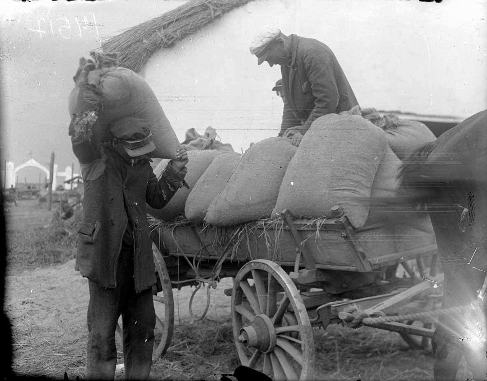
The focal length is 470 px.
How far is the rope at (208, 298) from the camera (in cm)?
376.0
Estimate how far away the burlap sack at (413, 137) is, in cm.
329.9
